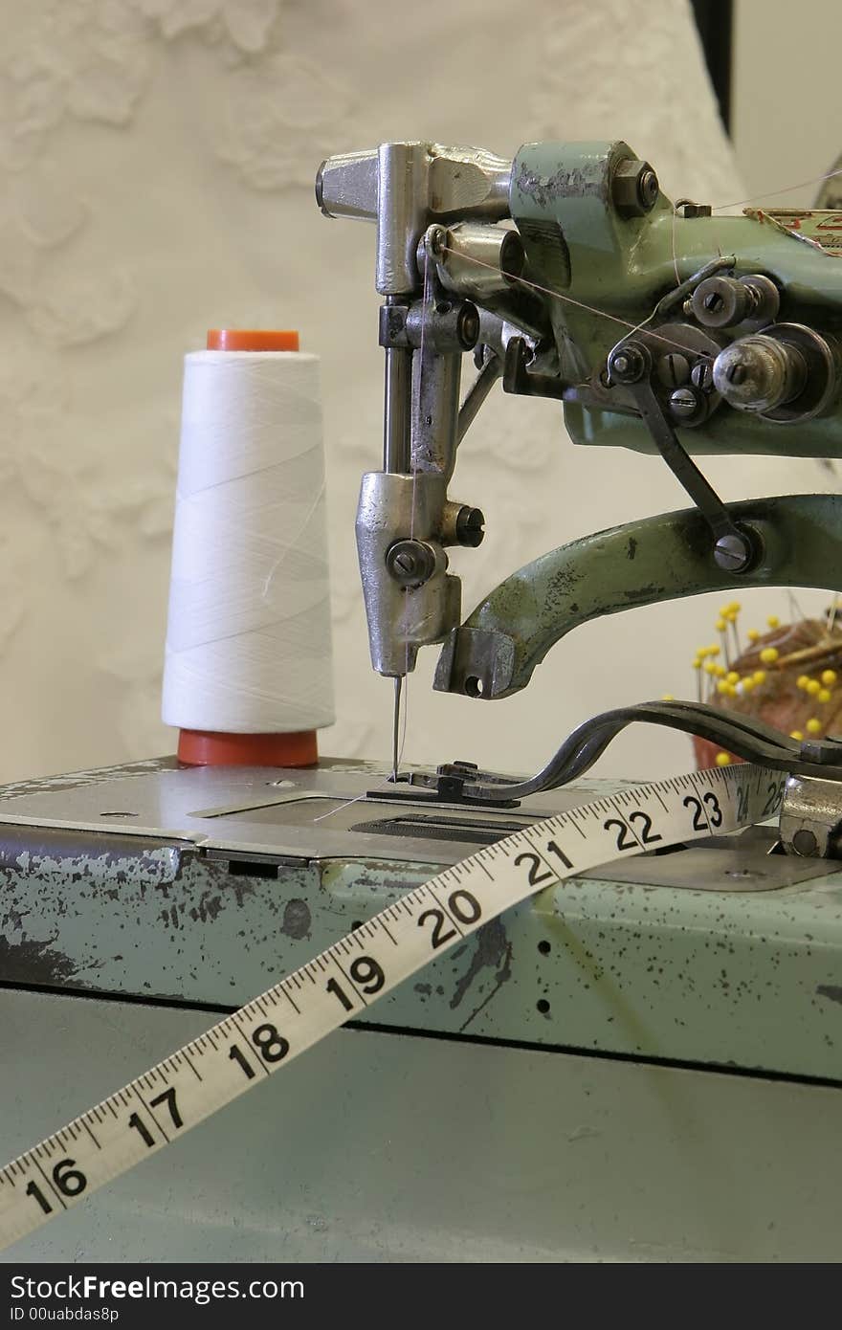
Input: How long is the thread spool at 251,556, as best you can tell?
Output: 123 mm
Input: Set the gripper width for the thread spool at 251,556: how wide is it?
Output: 43 mm
